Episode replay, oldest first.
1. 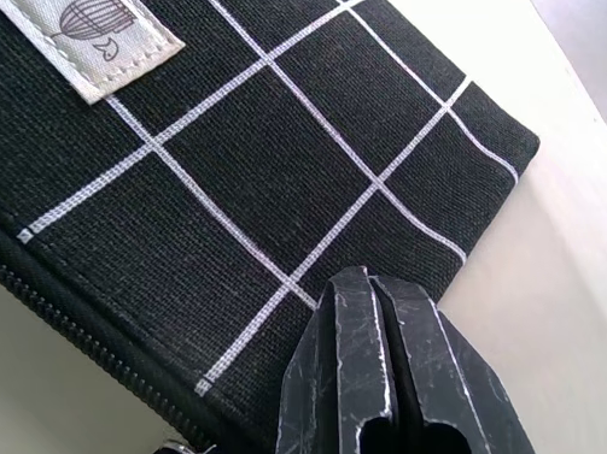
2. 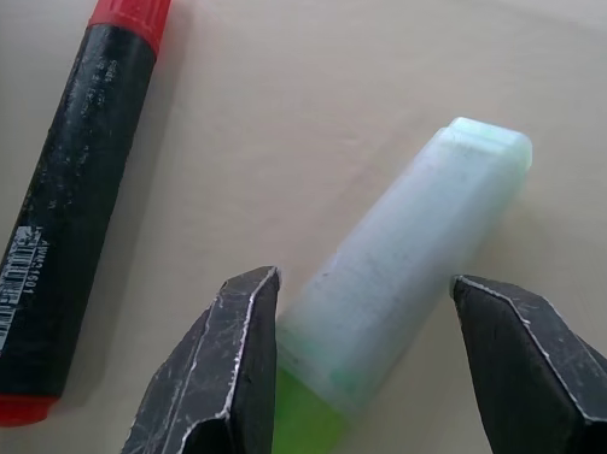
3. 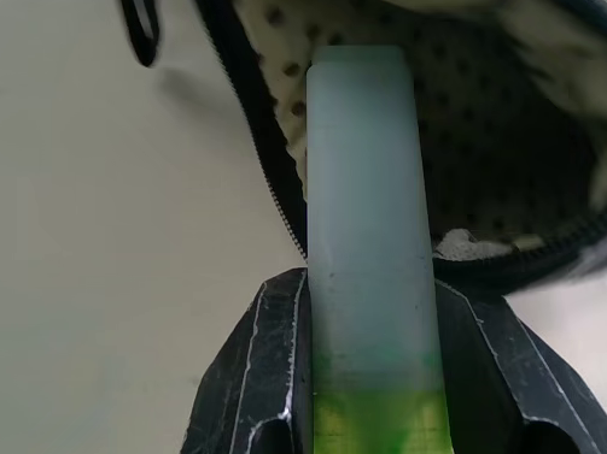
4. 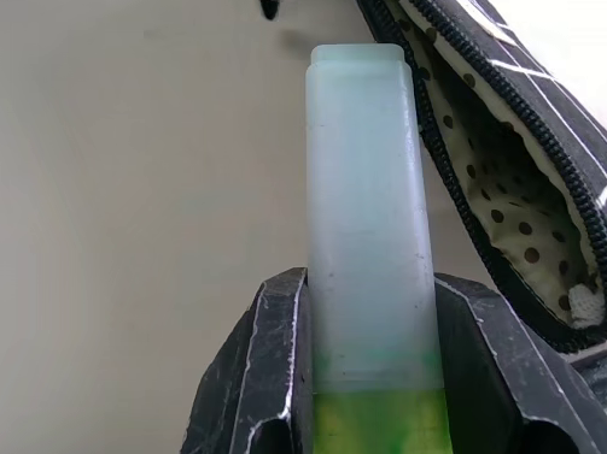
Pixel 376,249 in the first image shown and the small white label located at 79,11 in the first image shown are 7.9 cm apart.
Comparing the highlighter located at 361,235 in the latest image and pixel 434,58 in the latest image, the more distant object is pixel 434,58 in the latest image.
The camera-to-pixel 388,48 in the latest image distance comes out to 10.8 cm.
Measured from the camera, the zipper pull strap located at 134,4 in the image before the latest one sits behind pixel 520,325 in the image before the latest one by 8.9 cm.
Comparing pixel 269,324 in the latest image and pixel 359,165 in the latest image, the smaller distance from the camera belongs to pixel 269,324 in the latest image.
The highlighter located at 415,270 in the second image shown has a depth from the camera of 9.8 cm.
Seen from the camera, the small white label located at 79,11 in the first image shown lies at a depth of 9.8 cm.
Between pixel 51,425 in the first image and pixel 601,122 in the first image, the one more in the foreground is pixel 51,425 in the first image.
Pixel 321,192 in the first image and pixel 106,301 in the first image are 4.9 cm apart.
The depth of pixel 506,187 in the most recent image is 11.2 cm.
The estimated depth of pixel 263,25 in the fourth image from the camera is 19.4 cm.
